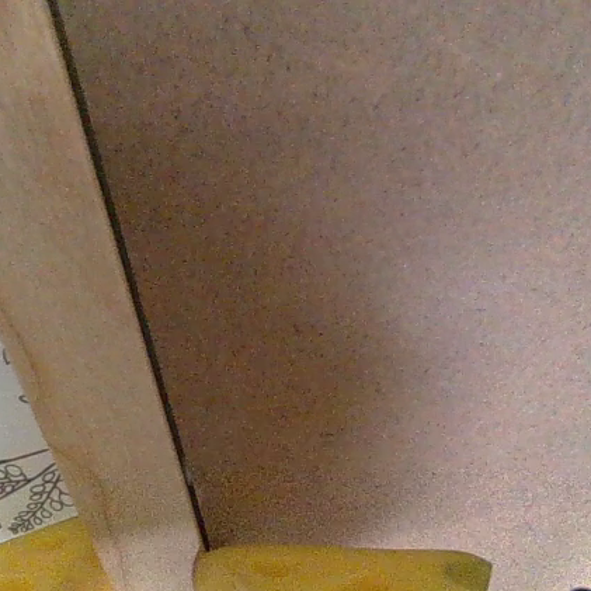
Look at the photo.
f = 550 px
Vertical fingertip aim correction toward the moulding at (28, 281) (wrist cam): up
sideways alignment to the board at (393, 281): right 2.2 cm
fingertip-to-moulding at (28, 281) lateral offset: left 2.2 cm
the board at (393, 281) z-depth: 7.4 cm
